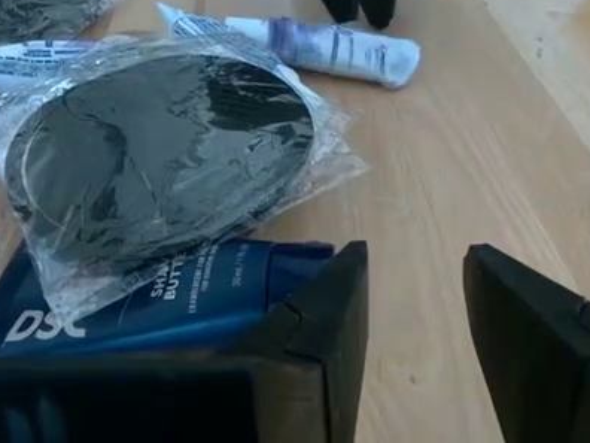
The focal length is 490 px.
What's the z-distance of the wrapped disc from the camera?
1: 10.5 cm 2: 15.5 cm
2: 15.5 cm
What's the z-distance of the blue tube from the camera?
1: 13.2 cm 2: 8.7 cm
1: 13.2 cm
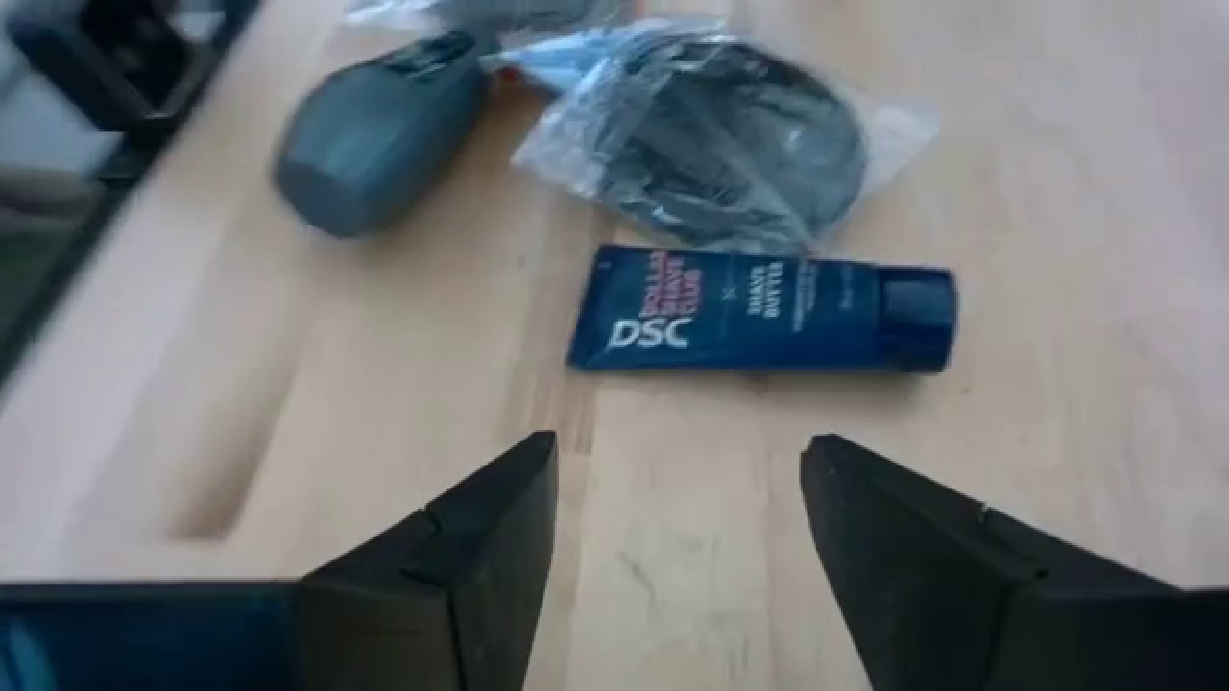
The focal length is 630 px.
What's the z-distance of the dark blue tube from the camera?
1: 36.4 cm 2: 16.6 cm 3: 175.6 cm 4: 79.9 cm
2: 16.6 cm
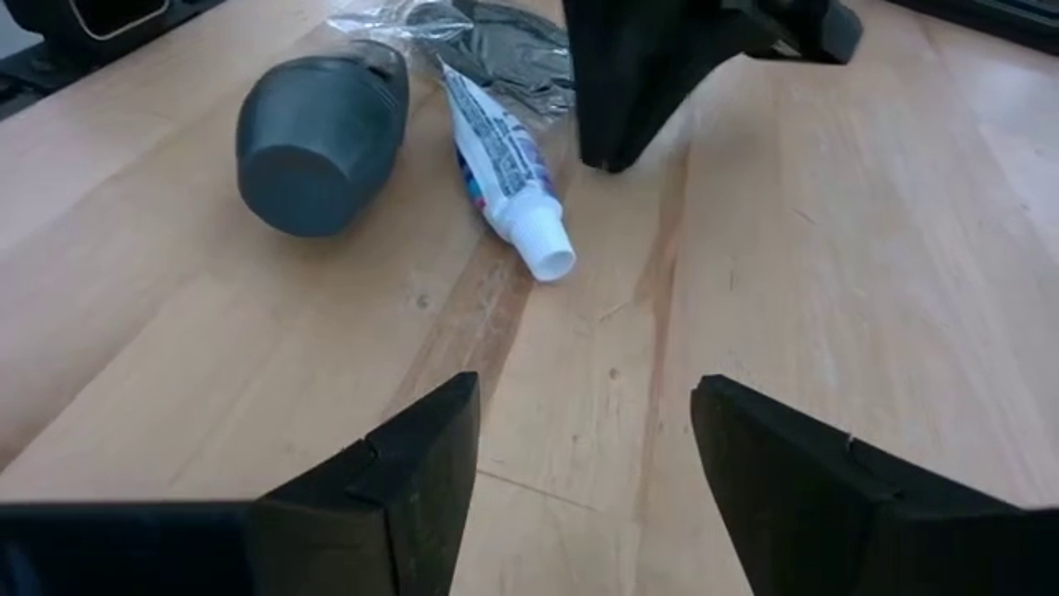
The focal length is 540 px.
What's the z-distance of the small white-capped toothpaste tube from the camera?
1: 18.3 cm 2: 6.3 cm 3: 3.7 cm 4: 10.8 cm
1: 18.3 cm
